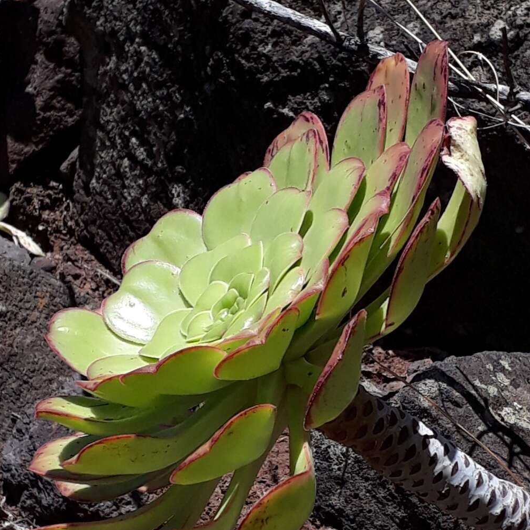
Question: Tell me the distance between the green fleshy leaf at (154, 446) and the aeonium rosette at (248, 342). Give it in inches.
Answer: 1.8 in

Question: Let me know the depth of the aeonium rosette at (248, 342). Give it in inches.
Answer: 15.3 in

